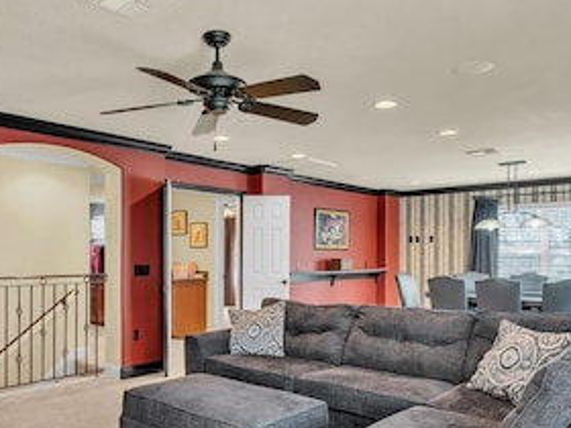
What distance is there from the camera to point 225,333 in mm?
4213

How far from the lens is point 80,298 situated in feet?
23.1

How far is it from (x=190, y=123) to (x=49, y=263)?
9.93 feet

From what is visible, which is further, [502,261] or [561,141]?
[502,261]

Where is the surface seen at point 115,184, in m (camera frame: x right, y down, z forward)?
(-1.77, -0.29, 5.52)

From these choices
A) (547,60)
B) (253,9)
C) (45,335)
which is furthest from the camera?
(45,335)

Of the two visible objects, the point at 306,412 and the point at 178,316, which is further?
the point at 178,316

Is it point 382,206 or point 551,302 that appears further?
point 382,206

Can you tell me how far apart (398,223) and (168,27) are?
316 inches

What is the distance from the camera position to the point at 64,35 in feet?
9.57

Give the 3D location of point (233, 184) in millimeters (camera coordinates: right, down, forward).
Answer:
(-703, -371, 7110)

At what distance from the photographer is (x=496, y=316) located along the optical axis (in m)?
3.47

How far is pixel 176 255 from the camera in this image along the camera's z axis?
8505mm

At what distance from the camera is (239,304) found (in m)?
7.46

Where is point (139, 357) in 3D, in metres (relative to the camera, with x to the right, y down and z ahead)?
(-1.55, 1.52, 5.52)

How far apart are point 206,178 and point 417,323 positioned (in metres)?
3.75

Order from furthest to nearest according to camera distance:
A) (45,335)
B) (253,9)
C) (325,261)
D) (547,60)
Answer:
(325,261) → (45,335) → (547,60) → (253,9)

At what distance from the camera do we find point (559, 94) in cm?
410

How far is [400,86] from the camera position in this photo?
3.86 m

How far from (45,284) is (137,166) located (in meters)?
1.89

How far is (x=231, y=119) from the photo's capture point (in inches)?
188

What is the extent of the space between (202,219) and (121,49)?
17.7 feet

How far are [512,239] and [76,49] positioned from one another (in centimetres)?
765
